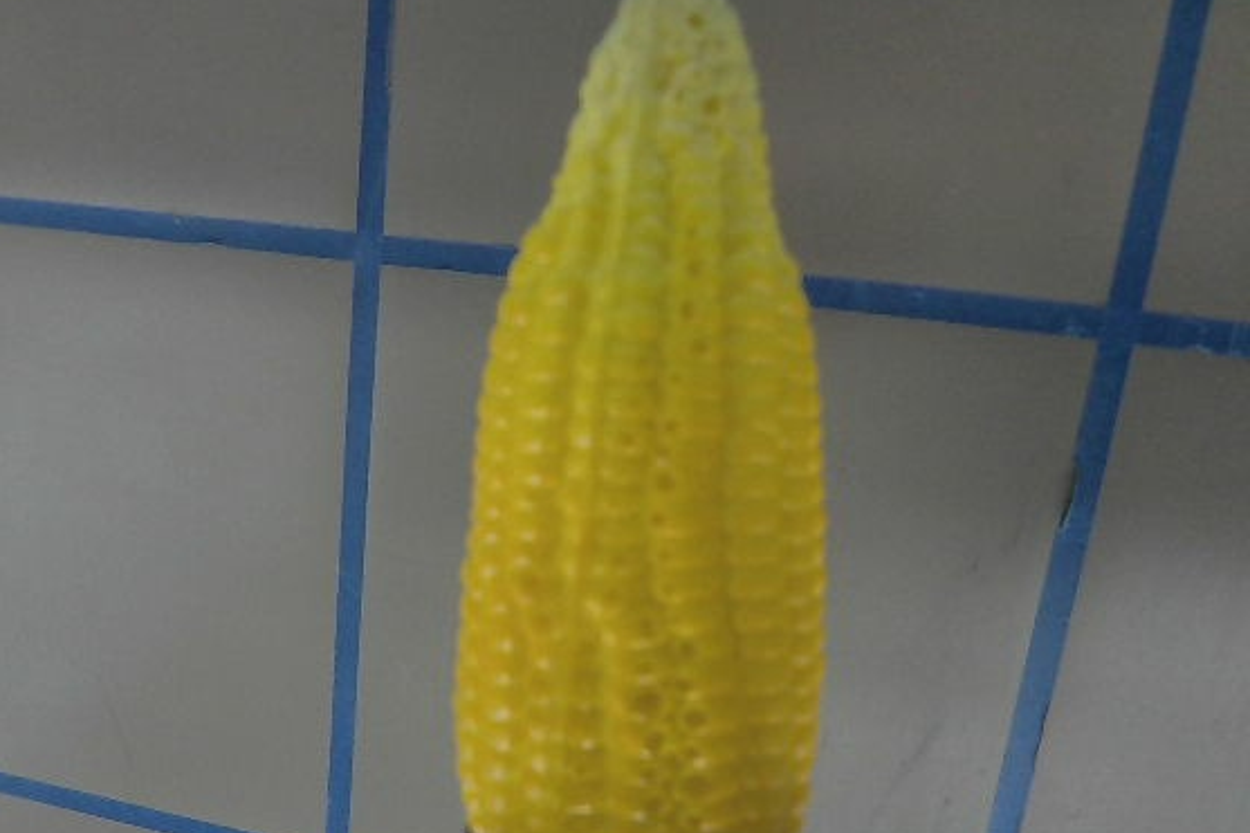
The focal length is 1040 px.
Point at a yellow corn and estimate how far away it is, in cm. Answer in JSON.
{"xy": [638, 654], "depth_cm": 11.2}
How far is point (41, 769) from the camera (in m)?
0.435
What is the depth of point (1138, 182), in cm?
29.7
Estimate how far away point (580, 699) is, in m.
0.113
